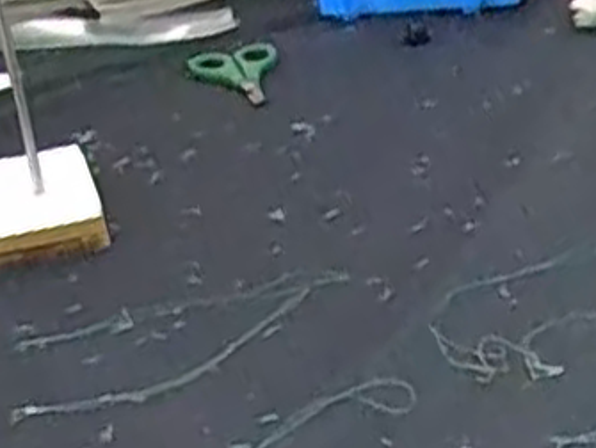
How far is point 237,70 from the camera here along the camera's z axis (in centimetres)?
80.2

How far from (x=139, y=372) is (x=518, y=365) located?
154 millimetres

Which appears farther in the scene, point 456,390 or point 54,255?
point 54,255

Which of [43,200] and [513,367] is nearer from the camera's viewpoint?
[513,367]

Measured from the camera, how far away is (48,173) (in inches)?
25.33

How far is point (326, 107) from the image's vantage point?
2.405ft

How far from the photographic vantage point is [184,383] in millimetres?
493

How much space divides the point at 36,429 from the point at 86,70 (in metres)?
0.43

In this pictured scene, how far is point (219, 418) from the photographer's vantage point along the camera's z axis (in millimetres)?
471

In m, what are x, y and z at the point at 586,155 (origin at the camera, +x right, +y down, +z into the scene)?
(0.151, -0.036, 0.645)

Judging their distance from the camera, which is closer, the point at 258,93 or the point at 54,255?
the point at 54,255

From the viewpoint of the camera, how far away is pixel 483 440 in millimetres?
448

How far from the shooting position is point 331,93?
2.485 feet

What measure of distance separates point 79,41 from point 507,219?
17.52 inches

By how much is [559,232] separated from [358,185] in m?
0.12

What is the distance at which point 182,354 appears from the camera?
51.0 centimetres

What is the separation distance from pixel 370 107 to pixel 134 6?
0.29 m

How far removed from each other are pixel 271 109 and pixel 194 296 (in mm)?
208

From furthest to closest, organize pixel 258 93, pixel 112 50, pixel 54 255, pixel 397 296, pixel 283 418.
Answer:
pixel 112 50, pixel 258 93, pixel 54 255, pixel 397 296, pixel 283 418

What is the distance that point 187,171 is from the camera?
684 mm

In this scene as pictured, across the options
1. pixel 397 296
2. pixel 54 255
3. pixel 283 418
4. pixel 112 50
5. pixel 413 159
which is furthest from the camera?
pixel 112 50

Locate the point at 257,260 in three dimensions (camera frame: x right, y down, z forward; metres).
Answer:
(-0.020, 0.018, 0.582)

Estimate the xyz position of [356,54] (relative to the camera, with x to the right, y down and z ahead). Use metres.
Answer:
(0.040, -0.115, 0.816)
